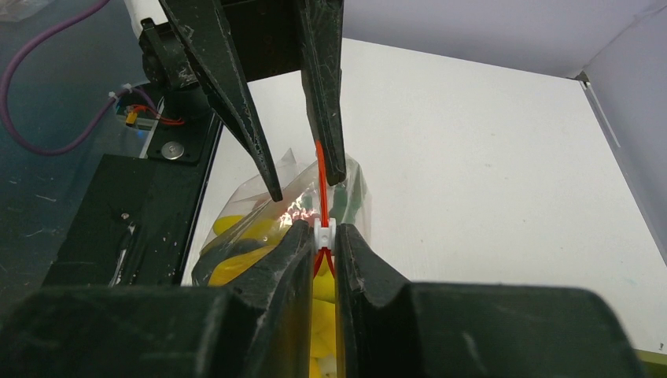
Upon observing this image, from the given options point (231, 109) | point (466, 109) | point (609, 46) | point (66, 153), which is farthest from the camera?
point (609, 46)

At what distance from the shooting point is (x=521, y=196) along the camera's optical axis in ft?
1.78

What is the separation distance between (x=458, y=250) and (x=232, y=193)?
1.059ft

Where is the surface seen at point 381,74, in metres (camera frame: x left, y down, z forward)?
(-0.095, -0.211, 0.634)

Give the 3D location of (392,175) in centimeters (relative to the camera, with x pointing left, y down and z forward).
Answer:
(-9.4, -1.9, 52.1)

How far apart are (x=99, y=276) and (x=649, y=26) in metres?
0.99

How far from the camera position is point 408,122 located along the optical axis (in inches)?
22.95

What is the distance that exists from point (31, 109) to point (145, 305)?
0.61 metres

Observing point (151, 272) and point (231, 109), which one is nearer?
point (231, 109)

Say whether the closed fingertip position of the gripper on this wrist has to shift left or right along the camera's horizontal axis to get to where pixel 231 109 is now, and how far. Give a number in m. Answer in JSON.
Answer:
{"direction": "left", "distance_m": 0.039}

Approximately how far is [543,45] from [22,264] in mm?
954

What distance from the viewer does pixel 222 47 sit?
136 mm

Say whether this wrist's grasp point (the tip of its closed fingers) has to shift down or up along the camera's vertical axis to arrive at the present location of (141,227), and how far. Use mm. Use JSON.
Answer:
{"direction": "down", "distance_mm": 31}

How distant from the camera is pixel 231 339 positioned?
1.48 inches

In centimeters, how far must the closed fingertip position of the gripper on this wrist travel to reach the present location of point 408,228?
35.0

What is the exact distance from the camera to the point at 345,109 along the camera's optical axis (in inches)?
22.63

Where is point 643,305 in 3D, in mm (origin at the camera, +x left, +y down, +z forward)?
(-445, 167, 478)

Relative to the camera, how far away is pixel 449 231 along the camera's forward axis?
48.8 cm

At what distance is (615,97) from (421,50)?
0.41 metres

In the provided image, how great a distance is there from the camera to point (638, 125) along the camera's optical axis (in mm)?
642

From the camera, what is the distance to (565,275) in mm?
482

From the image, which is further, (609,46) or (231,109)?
(609,46)

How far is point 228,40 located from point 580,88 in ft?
2.73

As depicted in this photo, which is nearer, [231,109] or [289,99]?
[231,109]

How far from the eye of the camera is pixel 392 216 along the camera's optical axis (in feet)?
1.59

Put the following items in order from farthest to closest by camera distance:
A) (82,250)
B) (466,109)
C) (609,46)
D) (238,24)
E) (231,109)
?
1. (609,46)
2. (466,109)
3. (82,250)
4. (238,24)
5. (231,109)

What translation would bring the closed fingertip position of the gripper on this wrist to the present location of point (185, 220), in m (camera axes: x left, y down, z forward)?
(0.183, 0.024, 0.281)
